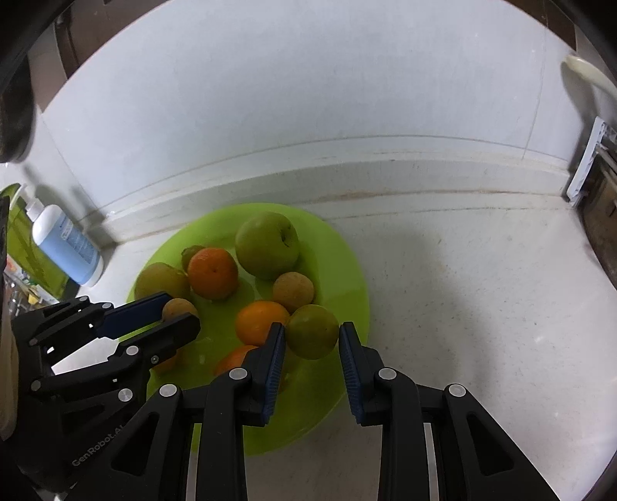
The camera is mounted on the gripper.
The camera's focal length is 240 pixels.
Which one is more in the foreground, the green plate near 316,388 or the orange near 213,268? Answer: green plate
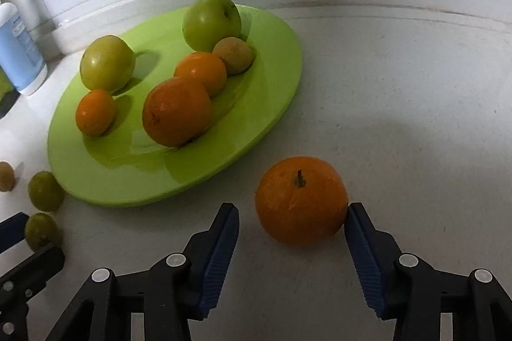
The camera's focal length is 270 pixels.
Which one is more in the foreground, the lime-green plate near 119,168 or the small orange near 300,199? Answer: small orange
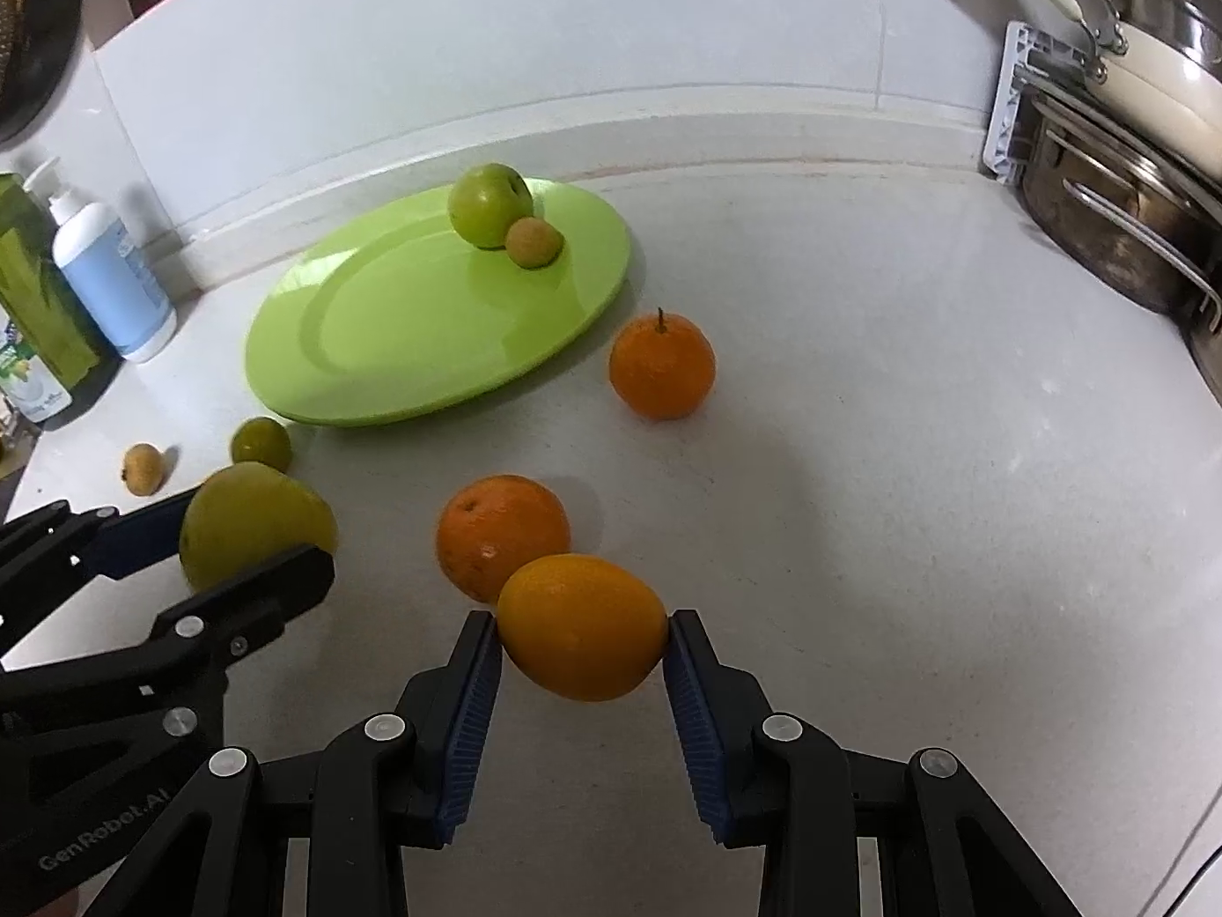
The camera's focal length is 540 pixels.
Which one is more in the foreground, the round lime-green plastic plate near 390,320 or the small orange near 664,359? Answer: small orange
